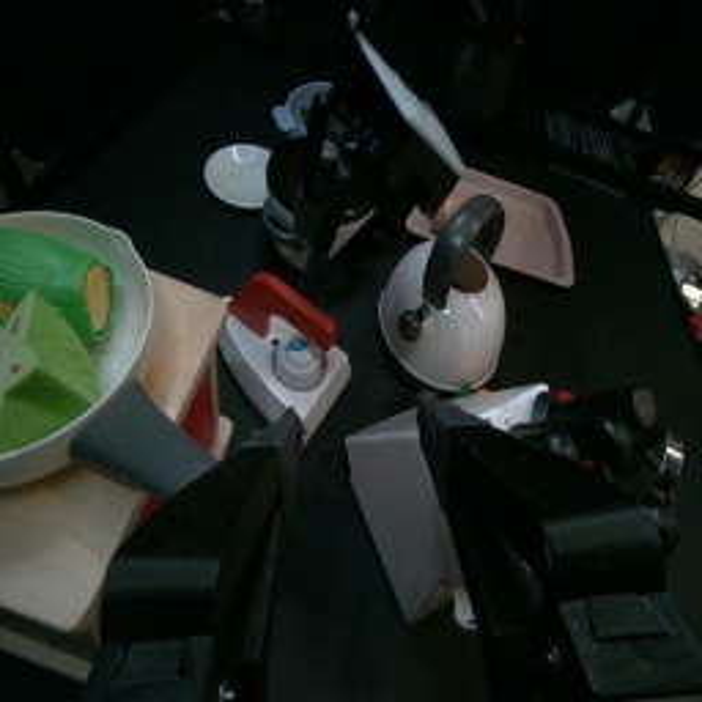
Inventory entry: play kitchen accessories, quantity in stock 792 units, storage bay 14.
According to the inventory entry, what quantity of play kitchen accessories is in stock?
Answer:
The quantity in stock is 792 units.
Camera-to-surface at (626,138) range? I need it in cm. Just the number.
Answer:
78.3
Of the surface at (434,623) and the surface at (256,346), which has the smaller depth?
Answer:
surface at (434,623)
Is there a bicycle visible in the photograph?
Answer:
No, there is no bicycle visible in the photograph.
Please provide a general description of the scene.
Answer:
The photograph shows a dark surface holding an assortment of household items that resemble toy kitchenware, including a rounded kettle and an iron. A pan containing green objects rests on a light wooden structure at the left. Two black gripper fingers extend into the view from the bottom.
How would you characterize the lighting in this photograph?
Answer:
The lighting is dim, leaving much of the background in deep shadow.
